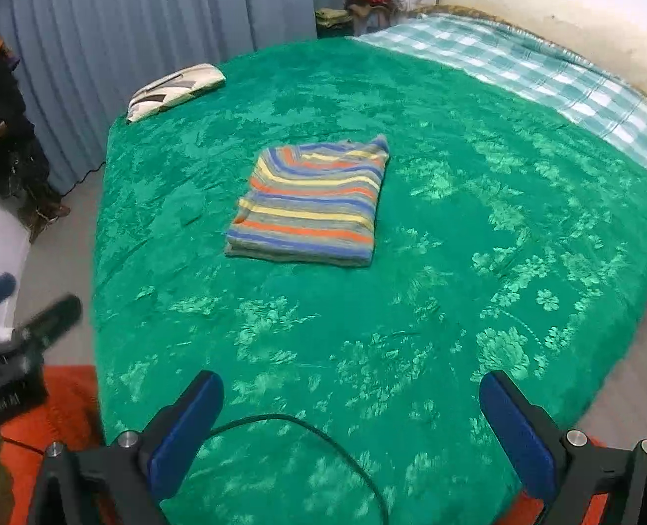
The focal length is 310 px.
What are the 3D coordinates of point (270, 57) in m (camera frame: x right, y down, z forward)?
(-0.267, -0.964, 1.197)

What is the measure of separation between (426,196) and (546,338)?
257 mm

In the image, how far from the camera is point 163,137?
719mm

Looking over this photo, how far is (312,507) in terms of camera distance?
18.6cm

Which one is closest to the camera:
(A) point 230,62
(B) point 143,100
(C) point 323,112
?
(C) point 323,112

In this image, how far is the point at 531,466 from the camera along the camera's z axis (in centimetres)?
6.2

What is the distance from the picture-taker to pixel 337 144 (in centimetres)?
51.7

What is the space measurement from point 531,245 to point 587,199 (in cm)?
22.9

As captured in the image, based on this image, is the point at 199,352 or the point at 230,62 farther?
the point at 230,62

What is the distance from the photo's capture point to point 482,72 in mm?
924

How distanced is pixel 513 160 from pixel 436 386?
45.7 cm

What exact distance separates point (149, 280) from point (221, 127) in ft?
1.532

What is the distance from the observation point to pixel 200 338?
314 mm

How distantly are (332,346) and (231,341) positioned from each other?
10.8 cm

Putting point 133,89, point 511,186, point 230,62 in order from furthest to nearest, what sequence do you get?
point 133,89 → point 230,62 → point 511,186

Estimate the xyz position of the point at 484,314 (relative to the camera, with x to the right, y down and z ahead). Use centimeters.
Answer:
(16.4, 5.1, 28.2)

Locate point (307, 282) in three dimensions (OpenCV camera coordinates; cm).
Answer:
(-1.8, 2.2, 34.7)

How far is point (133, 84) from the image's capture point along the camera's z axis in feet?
5.624

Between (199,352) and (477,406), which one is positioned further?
(199,352)

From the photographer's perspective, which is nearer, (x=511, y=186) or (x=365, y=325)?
(x=365, y=325)

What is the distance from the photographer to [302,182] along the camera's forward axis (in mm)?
456

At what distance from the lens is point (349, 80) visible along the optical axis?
2.707 ft

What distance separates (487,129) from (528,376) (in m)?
0.547
